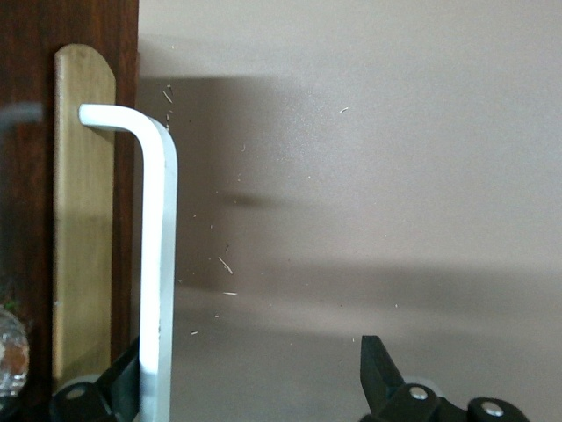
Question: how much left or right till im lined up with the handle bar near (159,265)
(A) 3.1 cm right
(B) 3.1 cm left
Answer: B

